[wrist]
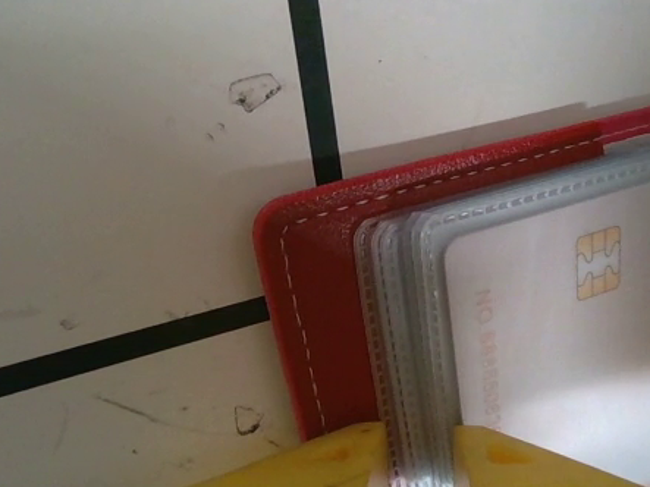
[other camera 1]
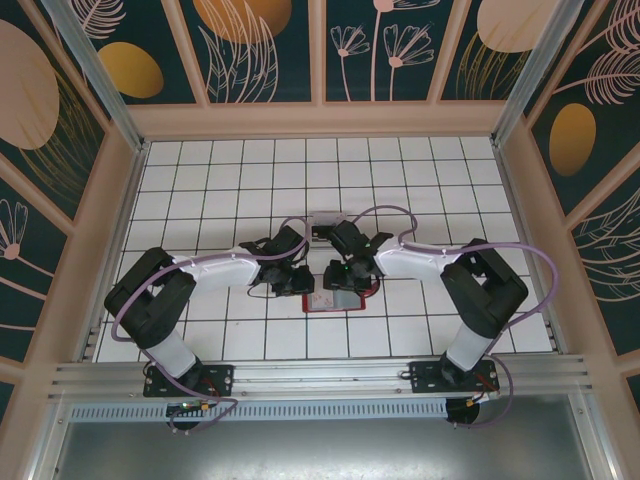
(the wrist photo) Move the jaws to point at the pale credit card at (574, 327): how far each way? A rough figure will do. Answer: Right 3 cm, up 2 cm.
